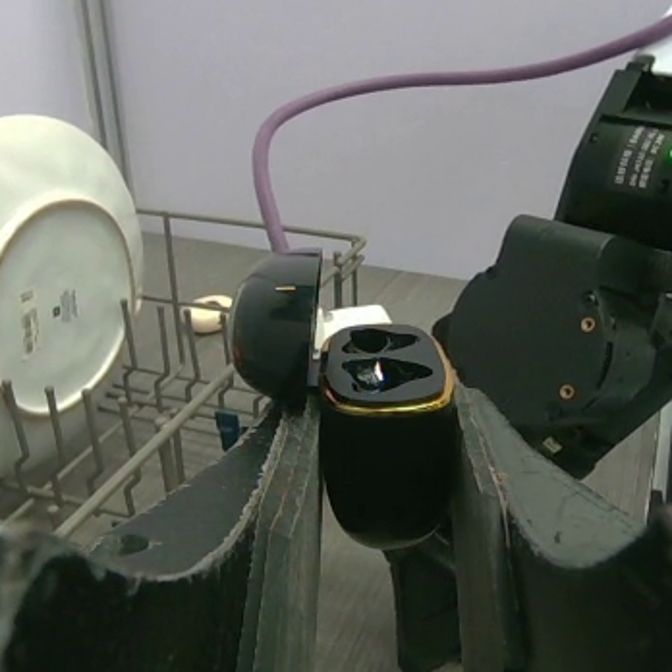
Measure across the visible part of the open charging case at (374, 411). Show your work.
Real size ≈ 5.4 cm
Endpoints: (271, 257), (445, 518)
Apparent size = √((445 − 271)² + (518 − 257)²) = 314 px
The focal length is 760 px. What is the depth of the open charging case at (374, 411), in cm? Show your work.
Distance from the camera = focal length × real size / apparent size = 760 × 5.4 / 314 = 13.1 cm
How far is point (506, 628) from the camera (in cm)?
6.5
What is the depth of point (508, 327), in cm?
24.8
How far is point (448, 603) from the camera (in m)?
0.351
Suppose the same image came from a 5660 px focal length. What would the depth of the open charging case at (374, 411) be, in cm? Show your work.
Distance from the camera = focal length × real size / apparent size = 5660 × 5.4 / 314 = 97.3 cm
